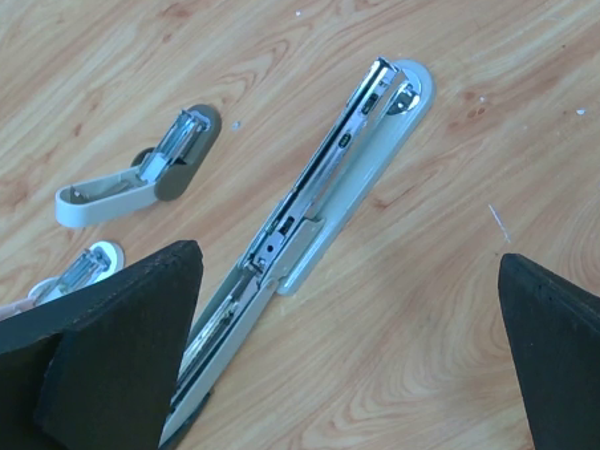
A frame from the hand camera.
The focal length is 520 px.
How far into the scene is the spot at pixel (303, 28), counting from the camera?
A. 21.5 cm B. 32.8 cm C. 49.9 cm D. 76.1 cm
B
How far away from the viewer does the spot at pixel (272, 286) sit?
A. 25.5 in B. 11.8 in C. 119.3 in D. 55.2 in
B
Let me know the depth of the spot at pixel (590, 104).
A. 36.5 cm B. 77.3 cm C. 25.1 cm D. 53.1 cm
C
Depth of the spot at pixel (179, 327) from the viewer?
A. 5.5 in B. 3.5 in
A
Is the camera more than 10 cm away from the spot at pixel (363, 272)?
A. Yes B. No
A
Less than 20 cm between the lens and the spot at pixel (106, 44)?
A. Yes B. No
B
